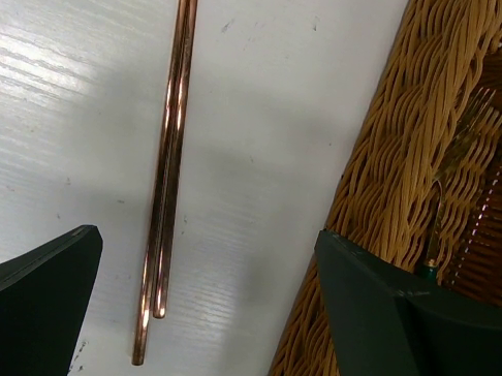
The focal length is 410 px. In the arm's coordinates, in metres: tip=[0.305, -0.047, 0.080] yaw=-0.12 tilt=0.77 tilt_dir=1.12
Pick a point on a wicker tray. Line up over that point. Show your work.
Wicker tray: at (476, 22)
Spot straight below the gripper: (170, 202)
Gap right in the image ≈ 0.124 m
Gap up in the image ≈ 0.085 m
Image right, in the arm's axes = (cos(yaw), sin(yaw)) = (cos(-0.12), sin(-0.12)) = (0.993, -0.120)
Image up, in the arm's axes = (-sin(yaw), cos(yaw)) = (0.120, 0.993)
Move = gap right · image right + gap up · image up = 0.124 · (0.993, -0.120) + 0.085 · (0.120, 0.993) = (0.133, 0.070) m
New position = tip + move = (0.305, -0.047) + (0.133, 0.070) = (0.438, 0.023) m
Distance to move = √(0.133² + 0.070²) = 0.150 m
Lined up to begin with (within 0.02 m)? 0.150 ≥ 0.02, so no
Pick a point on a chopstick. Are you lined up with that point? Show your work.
Chopstick: at (153, 299)
Spot straight below the gripper: (170, 202)
Gap right in the image ≈ -0.010 m
Gap up in the image ≈ -0.054 m
Image right, in the arm's axes = (cos(yaw), sin(yaw)) = (cos(-0.12), sin(-0.12)) = (0.993, -0.120)
Image up, in the arm's axes = (-sin(yaw), cos(yaw)) = (0.120, 0.993)
Move = gap right · image right + gap up · image up = -0.010 · (0.993, -0.120) + (-0.054) · (0.120, 0.993) = (-0.016, -0.052) m
New position = tip + move = (0.305, -0.047) + (-0.016, -0.052) = (0.289, -0.099) m
Distance to move = √((-0.016)² + (-0.052)²) = 0.054 m
Lined up (within 0.02 m)? 0.054 ≥ 0.02, so no
